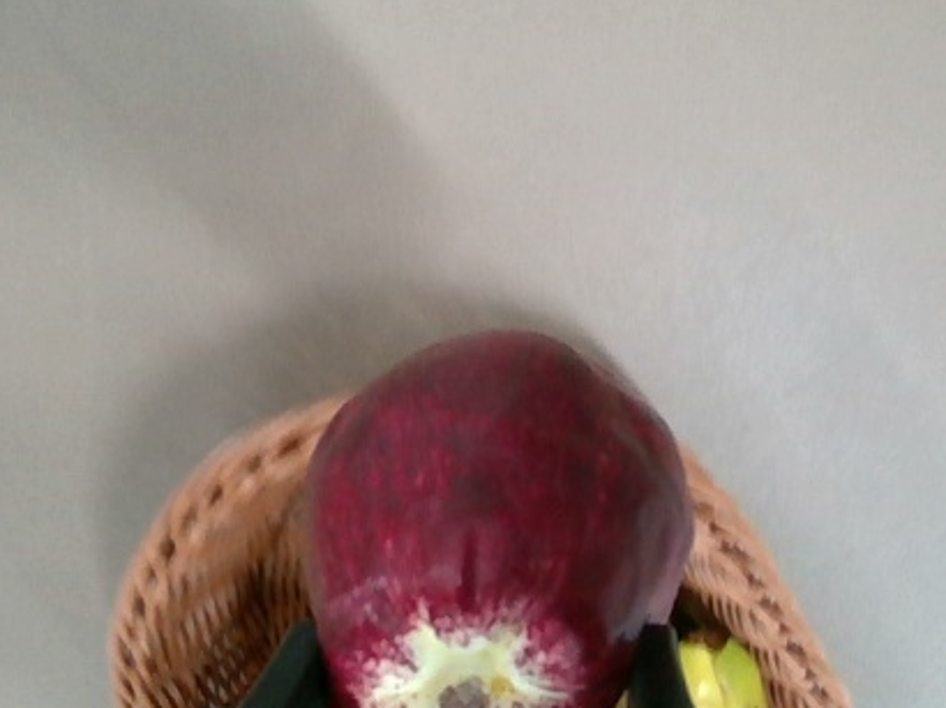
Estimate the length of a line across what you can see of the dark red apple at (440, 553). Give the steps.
Actual size ≈ 6.1 cm
Endpoints: (305, 549), (683, 562)
Size in pixels = √((683 − 305)² + (562 − 549)²) = 378 px
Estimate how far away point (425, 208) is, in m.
0.329
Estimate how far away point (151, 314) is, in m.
0.333
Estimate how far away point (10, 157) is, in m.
0.310
